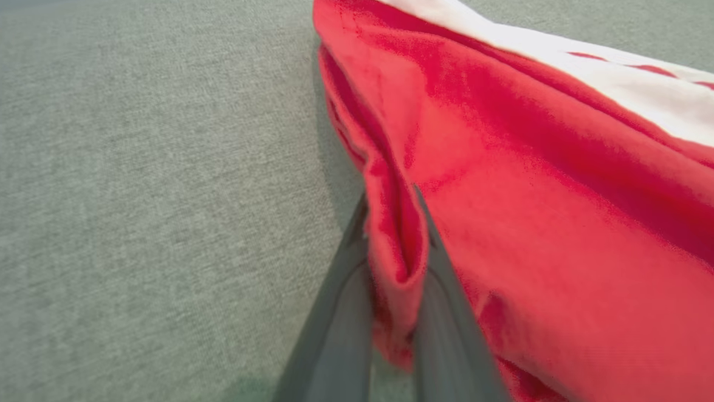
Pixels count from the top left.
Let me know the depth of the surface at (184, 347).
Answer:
99 mm.
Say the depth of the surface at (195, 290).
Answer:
105 mm.
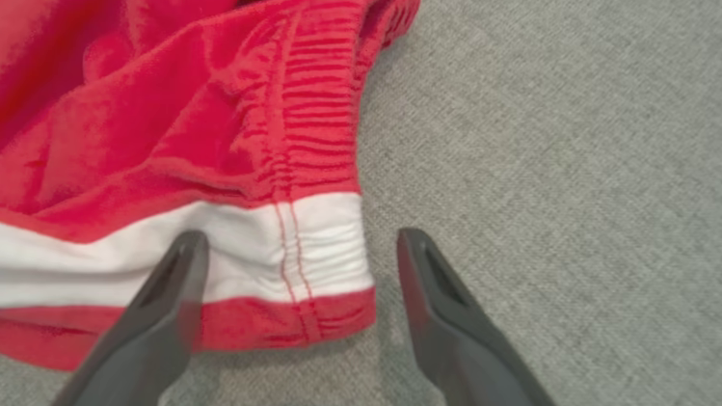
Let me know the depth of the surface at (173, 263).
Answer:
89 mm.
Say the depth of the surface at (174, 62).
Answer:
111 mm.
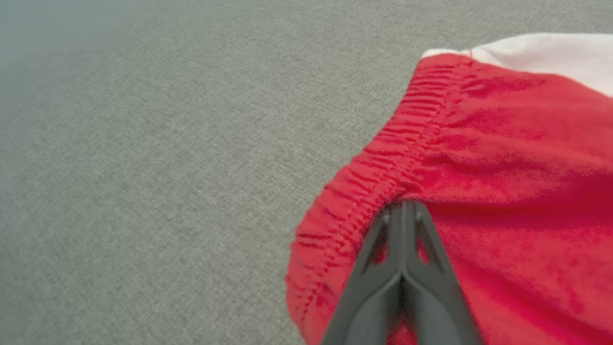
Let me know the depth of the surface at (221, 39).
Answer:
318 mm.
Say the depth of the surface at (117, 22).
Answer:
419 mm.
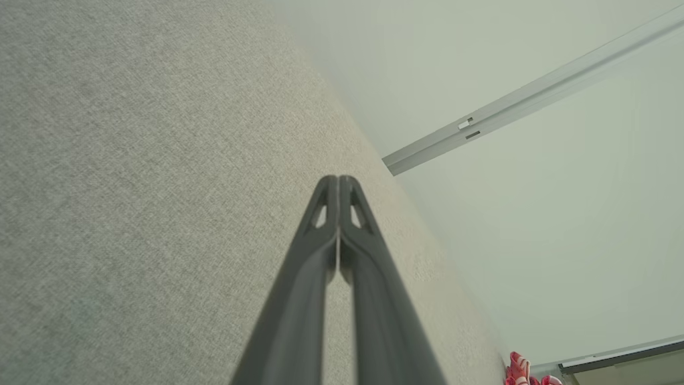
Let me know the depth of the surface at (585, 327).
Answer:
1123 mm.
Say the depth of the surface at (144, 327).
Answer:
150 mm.
